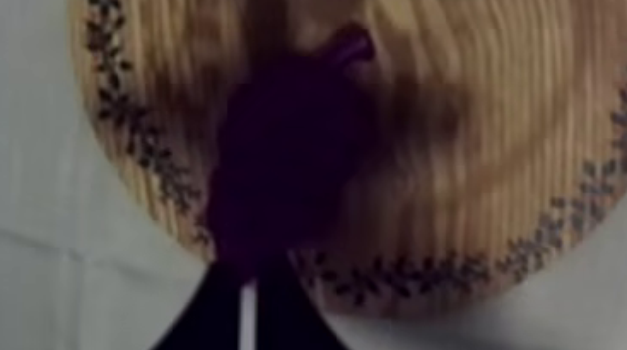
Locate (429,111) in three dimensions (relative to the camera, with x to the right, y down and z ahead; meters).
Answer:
(0.056, -0.030, 0.315)

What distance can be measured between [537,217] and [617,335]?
86 millimetres

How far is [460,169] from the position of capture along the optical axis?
31.7 cm

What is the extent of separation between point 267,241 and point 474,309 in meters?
0.114

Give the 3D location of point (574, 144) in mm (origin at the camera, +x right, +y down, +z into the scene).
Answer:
(125, -13, 301)

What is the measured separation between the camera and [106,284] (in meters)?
0.368

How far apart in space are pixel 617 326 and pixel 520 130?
12.1 centimetres

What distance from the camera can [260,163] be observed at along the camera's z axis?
0.295 meters

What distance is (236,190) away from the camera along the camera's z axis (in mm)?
300

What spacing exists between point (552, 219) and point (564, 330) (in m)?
0.065

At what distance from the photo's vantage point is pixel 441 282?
0.325m

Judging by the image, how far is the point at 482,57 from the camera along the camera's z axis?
1.001ft

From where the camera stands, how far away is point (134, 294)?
36.5 centimetres

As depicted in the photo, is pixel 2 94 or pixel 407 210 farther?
pixel 2 94

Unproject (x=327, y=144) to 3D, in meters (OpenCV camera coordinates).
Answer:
(0.006, -0.014, 0.297)

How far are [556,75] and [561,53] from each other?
1.1 cm

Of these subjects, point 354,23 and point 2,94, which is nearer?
point 354,23

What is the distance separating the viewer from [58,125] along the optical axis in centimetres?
35.4

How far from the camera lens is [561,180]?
305mm

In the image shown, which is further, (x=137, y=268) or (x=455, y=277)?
(x=137, y=268)

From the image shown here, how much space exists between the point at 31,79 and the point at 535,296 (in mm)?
299
